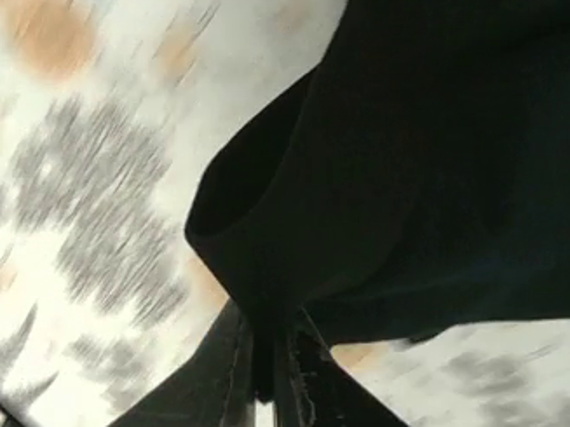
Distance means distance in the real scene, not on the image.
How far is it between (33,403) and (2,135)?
0.106m

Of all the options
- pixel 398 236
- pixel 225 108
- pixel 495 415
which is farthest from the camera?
pixel 495 415

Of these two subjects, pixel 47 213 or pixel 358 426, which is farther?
pixel 47 213

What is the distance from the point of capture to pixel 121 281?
0.279 meters

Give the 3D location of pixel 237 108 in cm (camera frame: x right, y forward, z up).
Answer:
(-1.6, 26.1, 3.6)

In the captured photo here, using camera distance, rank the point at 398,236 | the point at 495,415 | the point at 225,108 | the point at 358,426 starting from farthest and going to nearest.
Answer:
the point at 495,415
the point at 225,108
the point at 398,236
the point at 358,426

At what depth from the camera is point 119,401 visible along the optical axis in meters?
0.291

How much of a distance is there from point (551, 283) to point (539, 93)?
65 millimetres

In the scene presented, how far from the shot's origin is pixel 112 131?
10.42 inches

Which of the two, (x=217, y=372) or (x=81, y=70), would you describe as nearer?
(x=217, y=372)

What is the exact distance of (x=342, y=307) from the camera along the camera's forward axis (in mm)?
253

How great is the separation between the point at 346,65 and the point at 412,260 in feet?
0.215

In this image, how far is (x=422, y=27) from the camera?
9.32 inches

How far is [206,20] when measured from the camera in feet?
0.833

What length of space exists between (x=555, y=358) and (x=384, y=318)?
0.069m

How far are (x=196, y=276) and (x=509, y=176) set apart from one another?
0.115 meters

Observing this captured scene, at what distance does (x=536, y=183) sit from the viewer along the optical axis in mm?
247

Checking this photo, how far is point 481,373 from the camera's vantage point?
28.3cm

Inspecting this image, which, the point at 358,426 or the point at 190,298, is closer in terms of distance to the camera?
the point at 358,426

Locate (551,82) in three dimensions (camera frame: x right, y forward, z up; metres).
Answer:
(0.084, 0.242, 0.041)

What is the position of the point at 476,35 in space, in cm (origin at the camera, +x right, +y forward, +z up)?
(6.0, 23.9, 5.6)

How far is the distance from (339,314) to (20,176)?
124 millimetres

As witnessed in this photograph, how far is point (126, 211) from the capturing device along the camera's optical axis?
0.272 metres
